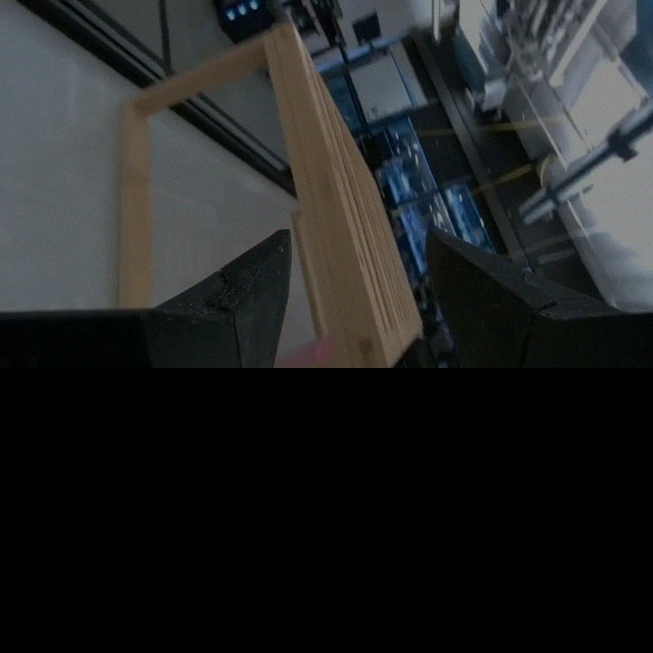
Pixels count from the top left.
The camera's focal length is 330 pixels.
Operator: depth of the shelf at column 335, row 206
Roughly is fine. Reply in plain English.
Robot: Close to 20 centimetres.
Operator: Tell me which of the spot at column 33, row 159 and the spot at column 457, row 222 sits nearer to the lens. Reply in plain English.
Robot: Should be the spot at column 33, row 159.
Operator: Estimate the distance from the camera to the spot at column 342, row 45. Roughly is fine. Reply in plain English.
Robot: Approximately 459 centimetres.
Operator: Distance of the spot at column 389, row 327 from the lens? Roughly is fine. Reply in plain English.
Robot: The camera is 21 centimetres from the spot at column 389, row 327.
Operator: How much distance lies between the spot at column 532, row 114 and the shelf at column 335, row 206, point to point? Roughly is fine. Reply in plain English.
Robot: roughly 501 centimetres
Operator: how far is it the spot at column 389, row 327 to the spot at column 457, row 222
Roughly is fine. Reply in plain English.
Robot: Estimated: 438 centimetres.
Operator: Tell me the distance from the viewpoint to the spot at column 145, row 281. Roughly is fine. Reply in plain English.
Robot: I'd say 25 centimetres.
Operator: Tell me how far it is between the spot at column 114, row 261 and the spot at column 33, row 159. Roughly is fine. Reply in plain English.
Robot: Just about 8 centimetres.
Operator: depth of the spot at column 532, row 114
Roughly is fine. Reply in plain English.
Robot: Looks like 433 centimetres.
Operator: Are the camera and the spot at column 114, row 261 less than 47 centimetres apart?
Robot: yes
